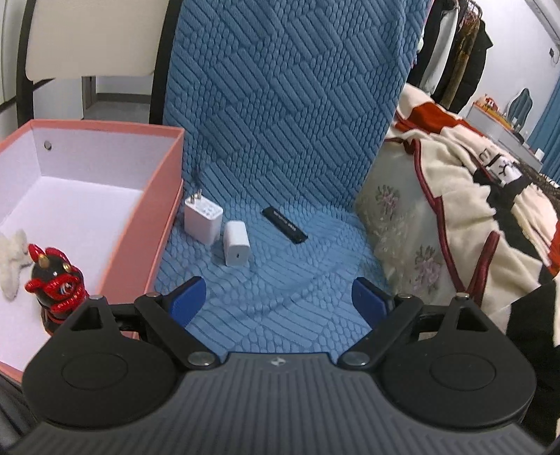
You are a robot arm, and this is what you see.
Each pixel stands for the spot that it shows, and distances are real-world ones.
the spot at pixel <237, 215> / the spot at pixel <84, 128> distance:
290 mm
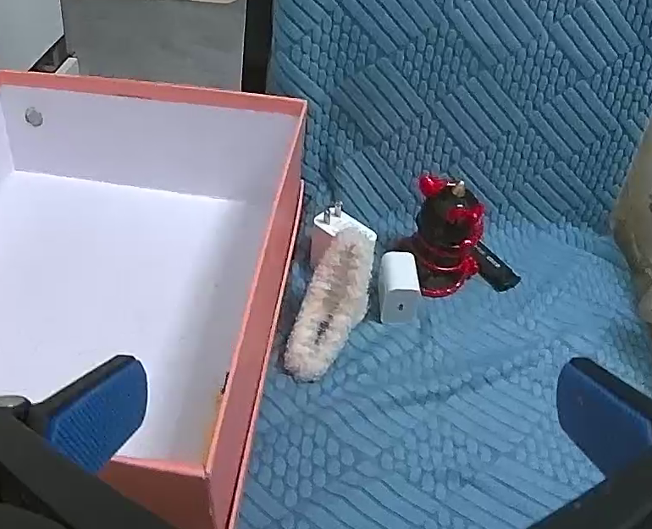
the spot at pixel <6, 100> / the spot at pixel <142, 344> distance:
285 mm
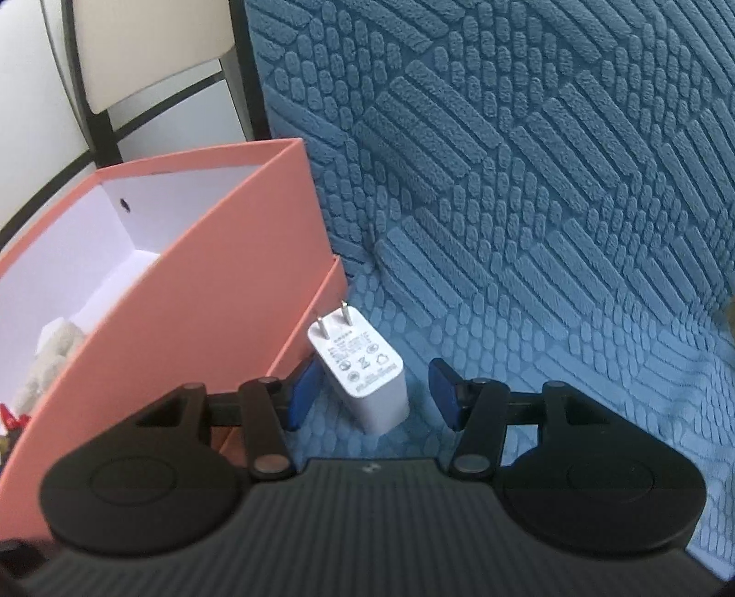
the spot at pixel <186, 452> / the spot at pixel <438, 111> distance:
178 mm
